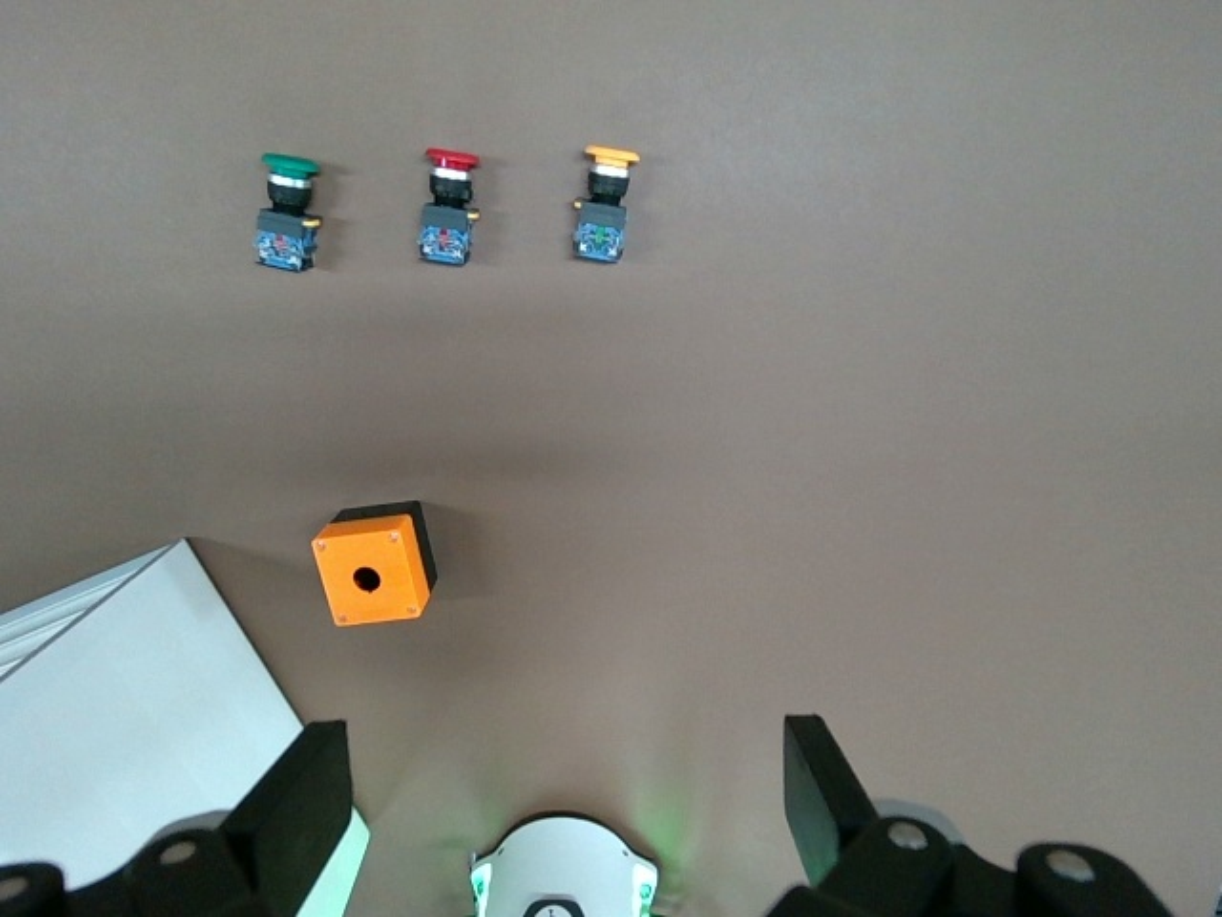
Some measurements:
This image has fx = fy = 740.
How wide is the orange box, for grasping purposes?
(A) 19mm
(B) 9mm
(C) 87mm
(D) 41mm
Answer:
C
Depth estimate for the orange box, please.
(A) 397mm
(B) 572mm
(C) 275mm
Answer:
B
